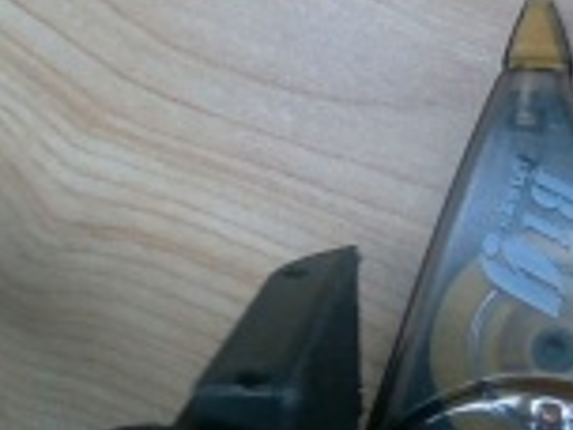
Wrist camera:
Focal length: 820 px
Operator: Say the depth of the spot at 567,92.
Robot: 3.9 in
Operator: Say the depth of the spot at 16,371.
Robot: 5.1 in
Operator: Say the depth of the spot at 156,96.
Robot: 5.5 in
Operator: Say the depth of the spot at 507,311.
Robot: 3.3 in
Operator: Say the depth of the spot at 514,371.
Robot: 3.2 in
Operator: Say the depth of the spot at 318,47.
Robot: 5.3 in
